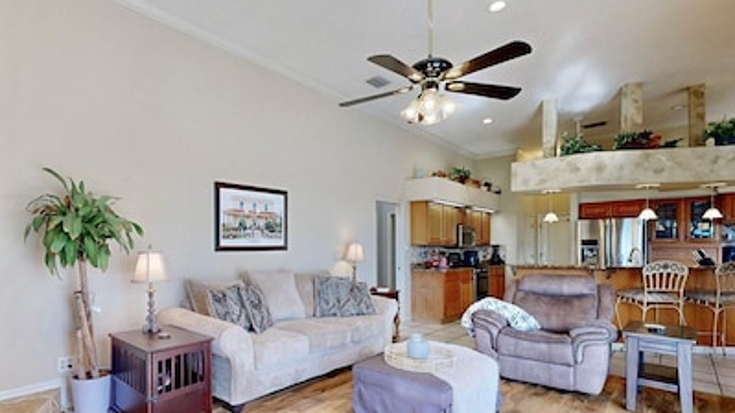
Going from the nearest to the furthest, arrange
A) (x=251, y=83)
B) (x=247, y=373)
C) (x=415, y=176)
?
1. (x=247, y=373)
2. (x=251, y=83)
3. (x=415, y=176)

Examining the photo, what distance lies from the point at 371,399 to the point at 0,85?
136 inches

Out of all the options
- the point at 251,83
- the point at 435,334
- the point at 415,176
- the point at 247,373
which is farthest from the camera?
the point at 415,176

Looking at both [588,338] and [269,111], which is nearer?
[588,338]

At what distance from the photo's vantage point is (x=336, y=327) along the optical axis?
4.06m

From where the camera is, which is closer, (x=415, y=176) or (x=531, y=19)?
(x=531, y=19)

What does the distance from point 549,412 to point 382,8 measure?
3.67 metres

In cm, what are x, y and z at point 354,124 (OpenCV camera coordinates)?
(-28, -119, 651)

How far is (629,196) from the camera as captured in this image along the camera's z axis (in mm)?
8655

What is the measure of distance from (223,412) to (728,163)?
21.6 ft

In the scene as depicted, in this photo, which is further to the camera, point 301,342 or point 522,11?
point 522,11

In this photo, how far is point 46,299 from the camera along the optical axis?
282cm

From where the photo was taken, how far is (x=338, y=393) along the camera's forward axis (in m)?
3.64

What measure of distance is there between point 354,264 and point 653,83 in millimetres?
4474

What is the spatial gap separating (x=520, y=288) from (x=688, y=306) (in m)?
2.67

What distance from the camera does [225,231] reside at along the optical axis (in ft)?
14.2

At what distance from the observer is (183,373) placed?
2722mm

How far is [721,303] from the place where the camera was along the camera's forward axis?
554 cm

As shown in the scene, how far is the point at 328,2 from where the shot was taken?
3.89m

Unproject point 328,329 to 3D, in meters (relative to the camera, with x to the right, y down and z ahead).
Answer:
(-0.41, 1.19, 3.97)

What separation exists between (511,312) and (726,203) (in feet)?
19.0

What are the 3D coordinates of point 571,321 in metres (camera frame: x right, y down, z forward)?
(1.87, 1.13, 4.37)

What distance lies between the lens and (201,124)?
13.6 feet
